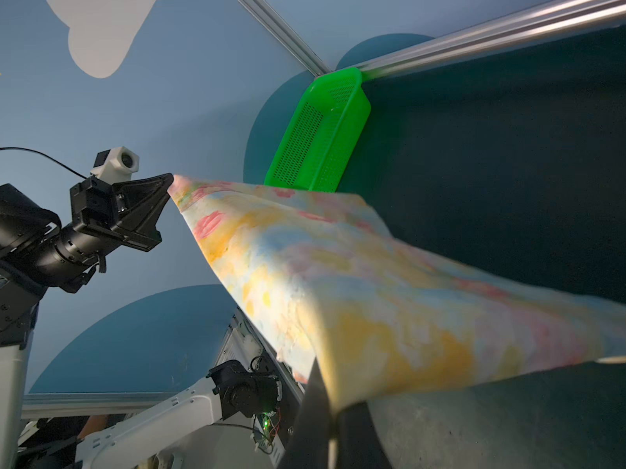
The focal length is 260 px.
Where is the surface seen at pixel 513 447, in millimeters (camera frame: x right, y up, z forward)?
(228, -225, 301)

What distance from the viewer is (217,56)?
25.68 inches

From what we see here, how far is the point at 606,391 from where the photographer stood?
0.26 meters

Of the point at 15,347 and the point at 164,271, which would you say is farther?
the point at 164,271

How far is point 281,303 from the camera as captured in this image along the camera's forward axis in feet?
0.37

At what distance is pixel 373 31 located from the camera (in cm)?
56.3

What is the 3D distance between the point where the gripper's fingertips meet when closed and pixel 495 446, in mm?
355

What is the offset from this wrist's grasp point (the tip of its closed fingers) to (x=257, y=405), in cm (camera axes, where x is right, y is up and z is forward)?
(-11.1, -26.7, 44.4)

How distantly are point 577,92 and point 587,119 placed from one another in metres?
0.05

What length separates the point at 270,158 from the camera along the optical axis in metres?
0.80

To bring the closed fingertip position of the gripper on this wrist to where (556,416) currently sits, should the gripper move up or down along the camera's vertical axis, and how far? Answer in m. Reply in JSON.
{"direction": "down", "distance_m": 0.138}

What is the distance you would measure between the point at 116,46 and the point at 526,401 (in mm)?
894

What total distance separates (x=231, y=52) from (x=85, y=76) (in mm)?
314

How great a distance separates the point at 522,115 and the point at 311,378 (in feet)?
1.67

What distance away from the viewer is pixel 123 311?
698mm

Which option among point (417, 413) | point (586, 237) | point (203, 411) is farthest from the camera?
point (203, 411)

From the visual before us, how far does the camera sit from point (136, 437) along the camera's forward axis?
1.388 feet

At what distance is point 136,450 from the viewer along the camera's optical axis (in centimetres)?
42.3

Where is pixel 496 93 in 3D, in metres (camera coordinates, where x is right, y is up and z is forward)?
(0.327, 0.235, 0.437)

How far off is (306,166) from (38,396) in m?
0.82

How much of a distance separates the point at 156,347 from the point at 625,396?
90.4 cm

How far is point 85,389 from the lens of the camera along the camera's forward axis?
698 mm

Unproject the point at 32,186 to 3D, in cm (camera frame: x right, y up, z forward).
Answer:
(-55.6, 9.1, 54.5)

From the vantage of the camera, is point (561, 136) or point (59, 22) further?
point (59, 22)

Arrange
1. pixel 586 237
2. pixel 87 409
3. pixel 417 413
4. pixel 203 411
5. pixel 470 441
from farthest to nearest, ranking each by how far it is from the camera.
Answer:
pixel 87 409 > pixel 203 411 > pixel 417 413 > pixel 470 441 > pixel 586 237

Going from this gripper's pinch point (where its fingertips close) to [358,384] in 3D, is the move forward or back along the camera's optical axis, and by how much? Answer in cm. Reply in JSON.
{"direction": "back", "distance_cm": 1.8}
